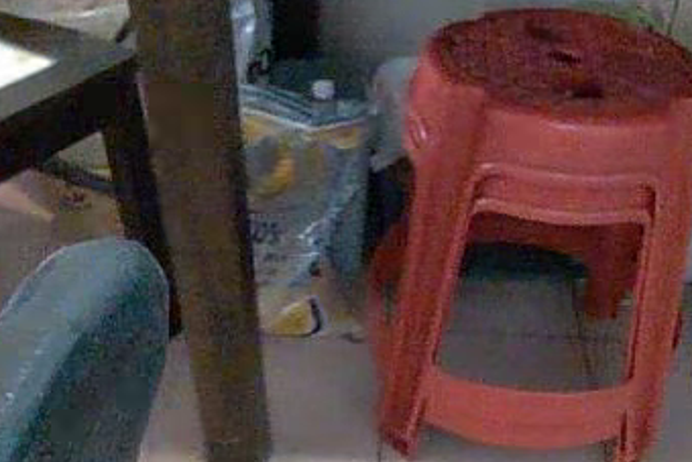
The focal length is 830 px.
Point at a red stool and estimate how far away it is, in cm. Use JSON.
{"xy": [560, 125], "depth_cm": 72.5}
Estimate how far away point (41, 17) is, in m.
1.057
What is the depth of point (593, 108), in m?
0.742
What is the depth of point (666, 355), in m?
0.882
